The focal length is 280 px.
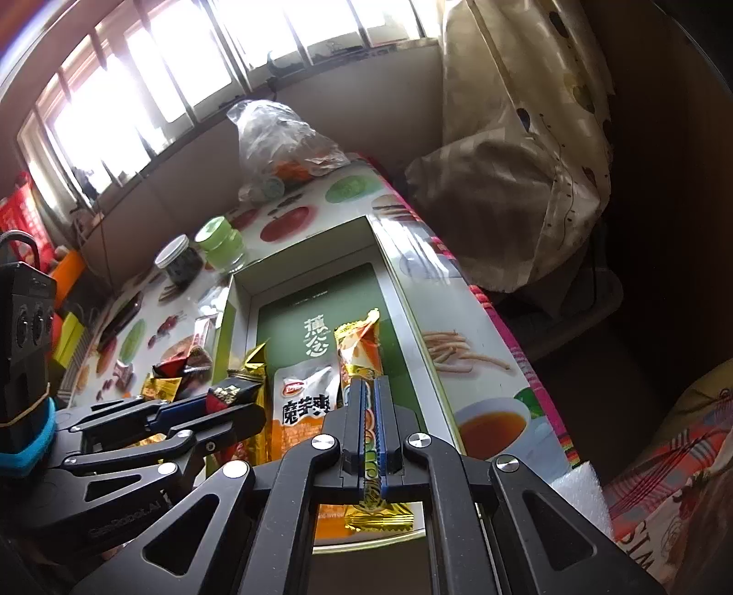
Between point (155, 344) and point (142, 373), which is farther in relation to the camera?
point (155, 344)

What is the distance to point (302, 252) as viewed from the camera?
261 millimetres

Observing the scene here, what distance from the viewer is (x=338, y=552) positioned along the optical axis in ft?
0.296

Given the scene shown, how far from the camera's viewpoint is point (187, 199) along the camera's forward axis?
0.540 meters

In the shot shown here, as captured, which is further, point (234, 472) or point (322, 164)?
point (322, 164)

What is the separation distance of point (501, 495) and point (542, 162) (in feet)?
1.734

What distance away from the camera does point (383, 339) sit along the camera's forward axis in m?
0.196

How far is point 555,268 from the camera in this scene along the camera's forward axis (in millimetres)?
408

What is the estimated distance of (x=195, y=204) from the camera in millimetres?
554

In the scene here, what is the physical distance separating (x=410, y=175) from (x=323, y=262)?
16.72 inches

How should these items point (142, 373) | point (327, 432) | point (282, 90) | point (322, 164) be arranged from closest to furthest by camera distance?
point (327, 432) → point (142, 373) → point (322, 164) → point (282, 90)

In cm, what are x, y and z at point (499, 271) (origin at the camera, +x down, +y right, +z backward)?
(-7.5, 25.2, -48.5)

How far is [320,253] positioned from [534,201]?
0.395 m

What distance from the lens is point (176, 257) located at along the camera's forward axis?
0.363 metres

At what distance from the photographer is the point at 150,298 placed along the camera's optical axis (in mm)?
425

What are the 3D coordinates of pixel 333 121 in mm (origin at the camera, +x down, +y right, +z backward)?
(-415, -69, -511)

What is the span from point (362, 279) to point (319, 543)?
202mm

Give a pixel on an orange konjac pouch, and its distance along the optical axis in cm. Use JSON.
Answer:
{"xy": [302, 412], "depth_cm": 17.4}
